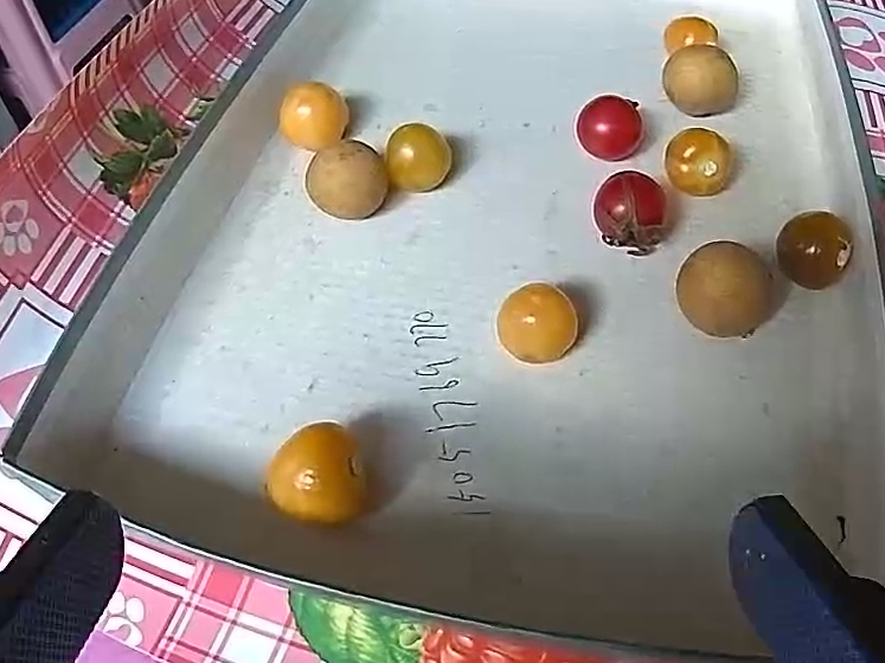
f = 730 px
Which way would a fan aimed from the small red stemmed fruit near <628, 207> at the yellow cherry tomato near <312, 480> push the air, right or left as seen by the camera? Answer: left
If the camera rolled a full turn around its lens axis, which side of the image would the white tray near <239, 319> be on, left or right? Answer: left
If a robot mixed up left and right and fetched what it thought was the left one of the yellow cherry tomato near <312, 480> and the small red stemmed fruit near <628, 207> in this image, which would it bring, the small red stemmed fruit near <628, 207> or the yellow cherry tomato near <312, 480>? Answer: the small red stemmed fruit
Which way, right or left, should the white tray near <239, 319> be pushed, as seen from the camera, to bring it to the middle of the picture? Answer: right
